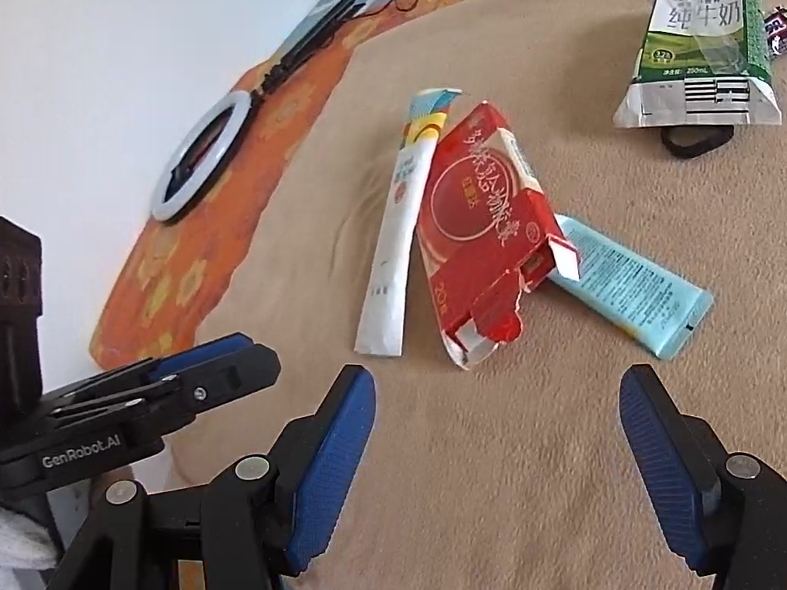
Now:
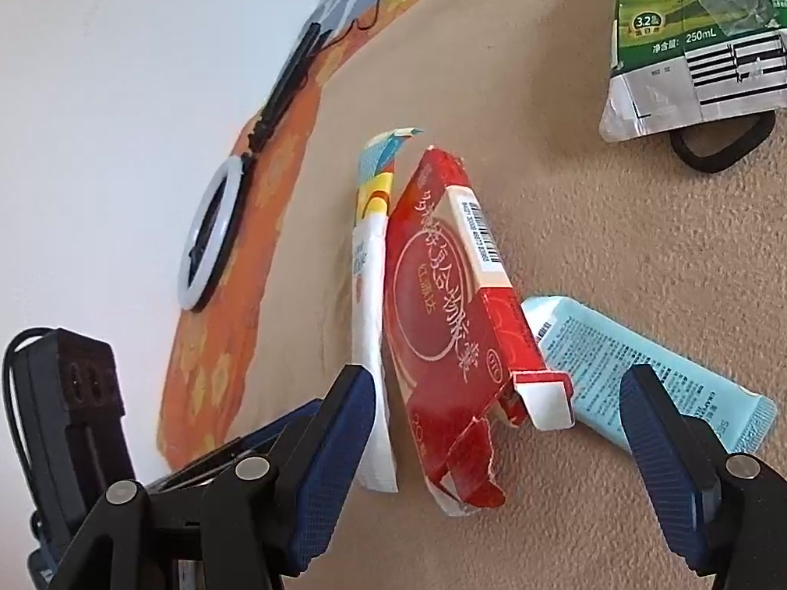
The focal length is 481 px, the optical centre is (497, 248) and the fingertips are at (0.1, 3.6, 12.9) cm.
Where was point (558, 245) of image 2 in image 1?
[567, 187]
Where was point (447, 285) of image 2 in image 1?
[493, 188]
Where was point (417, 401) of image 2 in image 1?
[444, 272]
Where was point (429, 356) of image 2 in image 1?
[464, 237]
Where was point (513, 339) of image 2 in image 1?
[548, 221]
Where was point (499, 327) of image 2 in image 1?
[539, 212]
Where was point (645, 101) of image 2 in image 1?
[650, 104]
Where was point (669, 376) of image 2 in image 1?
[641, 270]
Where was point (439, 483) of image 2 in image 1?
[454, 334]
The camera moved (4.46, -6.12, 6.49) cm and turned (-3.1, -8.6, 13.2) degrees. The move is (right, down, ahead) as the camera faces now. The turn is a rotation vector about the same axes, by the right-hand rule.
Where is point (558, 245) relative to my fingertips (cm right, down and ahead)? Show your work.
Same point in image 1: (567, 187)
Lens distortion: small
With the camera's turn undone = (567, 187) rotated by (3.1, 8.6, -13.2) degrees = (624, 135)
Shift in y = 135 - 245 = -110 px
Pixels from centre = 135 - 248 = -113 px
Depth = (focal length * move down - pixels from centre * move ahead) / shift = (481 * (-6.12) - (-113) * 6.49) / (-110) = (-2943.72 - (-733.37)) / (-110) = -2210.35 / (-110) = 20.1 cm
Right of the camera = (x - centre x) * depth / focal length = (558 - 497) * 20.1 / 481 = 2.5 cm
Down from the camera = (y - centre y) * depth / focal length = (245 - 248) * 20.1 / 481 = -0.1 cm
Offset = (right, down, depth) - fingertips = (2.5, -0.1, 20.1) - (0.1, 3.6, 12.9) = (2.4, -3.7, 7.2) cm
Between the fingers? no
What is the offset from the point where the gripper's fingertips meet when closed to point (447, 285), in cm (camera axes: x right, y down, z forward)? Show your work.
Same point in image 1: (493, 188)
Lens distortion: small
With the camera's turn undone = (493, 188) rotated by (3.1, 8.6, -13.2) degrees = (548, 155)
Shift in y = 155 - 285 = -130 px
Pixels from centre = 155 - 248 = -93 px
Depth = (focal length * move down - pixels from centre * move ahead) / shift = (481 * (-6.12) - (-93) * 6.49) / (-130) = (-2943.72 - (-603.57)) / (-130) = -2340.15 / (-130) = 18.0 cm
Right of the camera = (x - centre x) * depth / focal length = (447 - 497) * 18.0 / 481 = -1.9 cm
Down from the camera = (y - centre y) * depth / focal length = (285 - 248) * 18.0 / 481 = 1.4 cm
Offset = (right, down, depth) - fingertips = (-1.9, 1.4, 18.0) - (0.1, 3.6, 12.9) = (-2.0, -2.2, 5.1) cm
Between the fingers? no
